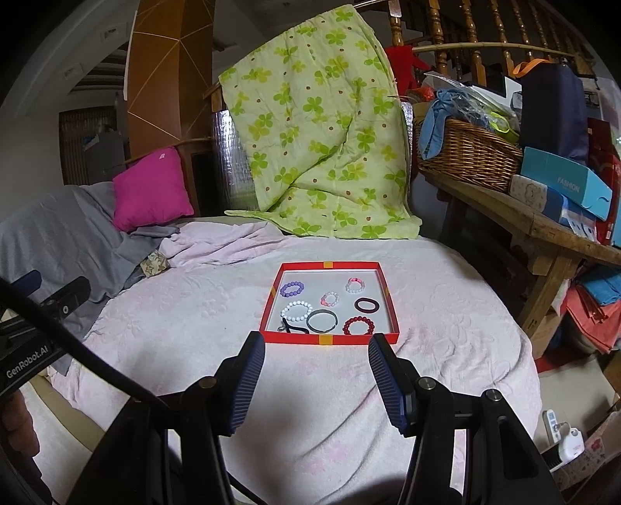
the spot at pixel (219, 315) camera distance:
0.521 meters.
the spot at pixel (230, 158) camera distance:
1.098 meters.
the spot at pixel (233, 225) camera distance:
0.825 meters.
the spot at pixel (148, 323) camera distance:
0.491 meters.
